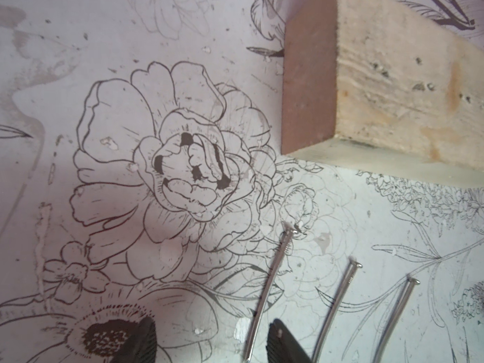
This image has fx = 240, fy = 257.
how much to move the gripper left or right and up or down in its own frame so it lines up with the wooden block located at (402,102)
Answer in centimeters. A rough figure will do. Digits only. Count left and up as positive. [-10, 7]
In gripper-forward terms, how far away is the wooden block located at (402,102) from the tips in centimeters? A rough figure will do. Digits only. 7
